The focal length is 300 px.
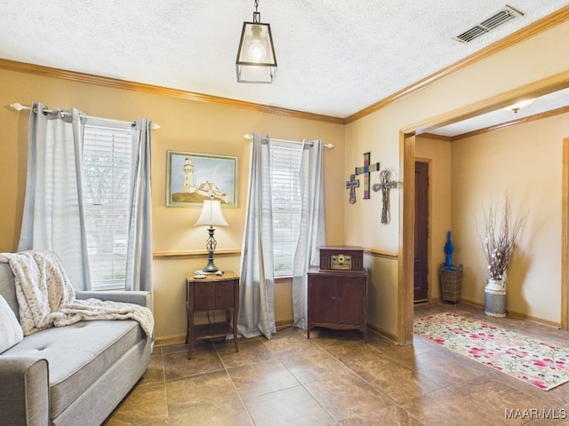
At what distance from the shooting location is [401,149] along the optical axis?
303cm

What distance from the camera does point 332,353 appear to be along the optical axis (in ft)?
9.20

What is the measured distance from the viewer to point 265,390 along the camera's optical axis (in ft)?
7.22

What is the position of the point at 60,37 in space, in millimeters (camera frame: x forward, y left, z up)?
(2145, 1607, 1262)

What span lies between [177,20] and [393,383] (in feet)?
9.89

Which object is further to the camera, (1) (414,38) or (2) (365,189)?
(2) (365,189)

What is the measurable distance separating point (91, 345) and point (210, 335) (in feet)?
3.74

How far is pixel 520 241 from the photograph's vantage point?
152 inches

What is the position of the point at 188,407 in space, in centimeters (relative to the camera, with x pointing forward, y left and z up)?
(199, 64, -130)

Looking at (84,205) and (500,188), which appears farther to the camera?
(500,188)

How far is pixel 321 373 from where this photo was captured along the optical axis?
2.45m

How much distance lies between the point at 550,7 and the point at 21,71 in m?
3.88

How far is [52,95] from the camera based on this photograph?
2617 mm

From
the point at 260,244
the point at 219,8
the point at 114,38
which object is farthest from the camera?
the point at 260,244

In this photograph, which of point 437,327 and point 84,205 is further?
point 437,327

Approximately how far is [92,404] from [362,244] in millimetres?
2850

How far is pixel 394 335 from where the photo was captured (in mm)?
3088

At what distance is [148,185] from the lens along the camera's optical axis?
280 cm

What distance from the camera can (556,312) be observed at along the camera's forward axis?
349 cm

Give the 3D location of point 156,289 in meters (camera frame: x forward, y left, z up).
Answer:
(2.96, 1.27, -0.76)

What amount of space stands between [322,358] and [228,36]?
2.74 m

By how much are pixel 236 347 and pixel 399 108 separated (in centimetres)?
289

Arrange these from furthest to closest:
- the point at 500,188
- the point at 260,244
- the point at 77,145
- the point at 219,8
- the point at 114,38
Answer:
the point at 500,188 → the point at 260,244 → the point at 77,145 → the point at 114,38 → the point at 219,8
